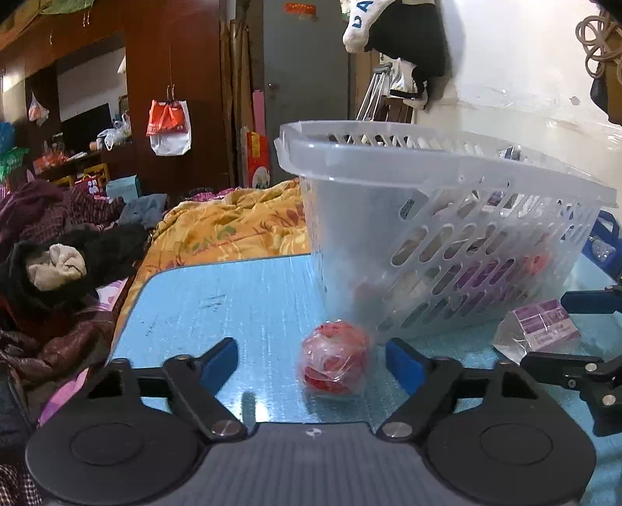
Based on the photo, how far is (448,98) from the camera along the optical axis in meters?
0.999

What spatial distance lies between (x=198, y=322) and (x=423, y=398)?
18.3 cm

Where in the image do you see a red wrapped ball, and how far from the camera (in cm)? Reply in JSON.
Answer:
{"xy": [333, 360], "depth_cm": 13.0}

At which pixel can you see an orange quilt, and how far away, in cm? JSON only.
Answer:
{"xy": [233, 226], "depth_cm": 90.1}

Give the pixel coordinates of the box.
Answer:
[539, 325]

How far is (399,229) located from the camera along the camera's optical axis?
135mm

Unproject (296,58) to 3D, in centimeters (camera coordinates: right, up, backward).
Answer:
(-12.6, 184.7, -194.8)

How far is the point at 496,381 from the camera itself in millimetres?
75

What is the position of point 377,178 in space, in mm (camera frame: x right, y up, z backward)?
(28, 41, -113)

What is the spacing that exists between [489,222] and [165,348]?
227 millimetres

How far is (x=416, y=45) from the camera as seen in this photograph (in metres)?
0.866

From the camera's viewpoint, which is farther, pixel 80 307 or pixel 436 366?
pixel 80 307

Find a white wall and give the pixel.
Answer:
(525,78)

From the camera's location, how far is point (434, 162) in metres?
0.109

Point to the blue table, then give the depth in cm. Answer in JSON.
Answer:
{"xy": [233, 296], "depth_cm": 23.8}

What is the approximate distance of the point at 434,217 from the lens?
5.20 inches

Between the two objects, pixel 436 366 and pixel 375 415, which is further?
pixel 375 415

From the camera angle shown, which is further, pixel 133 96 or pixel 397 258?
pixel 133 96

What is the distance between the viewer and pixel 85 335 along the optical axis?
0.537m

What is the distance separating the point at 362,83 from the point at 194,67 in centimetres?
138.2

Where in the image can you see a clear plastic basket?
(389, 164)

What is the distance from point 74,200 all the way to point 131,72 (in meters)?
1.383

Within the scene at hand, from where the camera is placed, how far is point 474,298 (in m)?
0.178
